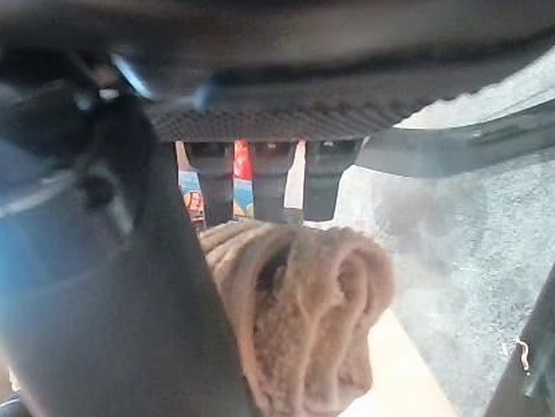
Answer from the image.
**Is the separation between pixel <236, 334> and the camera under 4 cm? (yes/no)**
no

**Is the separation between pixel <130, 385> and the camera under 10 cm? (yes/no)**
yes

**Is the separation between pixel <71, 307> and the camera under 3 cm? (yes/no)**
no

